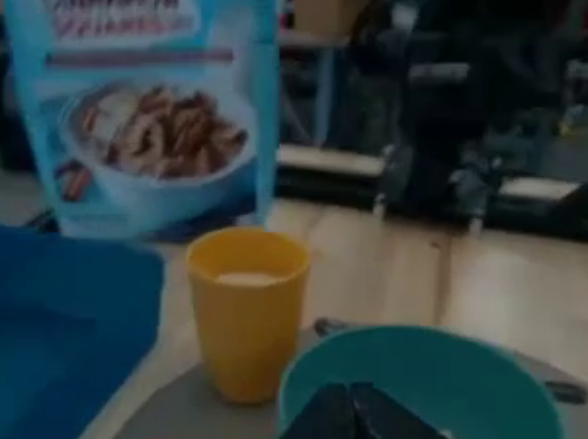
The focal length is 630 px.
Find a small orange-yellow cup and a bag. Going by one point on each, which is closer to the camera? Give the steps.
Small orange-yellow cup: at (249, 262), depth ≈ 44.0 cm
Bag: at (141, 28), depth ≈ 53.7 cm
Comparison: 44.0 < 53.7
Answer: small orange-yellow cup
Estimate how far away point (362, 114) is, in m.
3.114
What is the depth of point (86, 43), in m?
0.540
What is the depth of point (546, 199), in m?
0.746
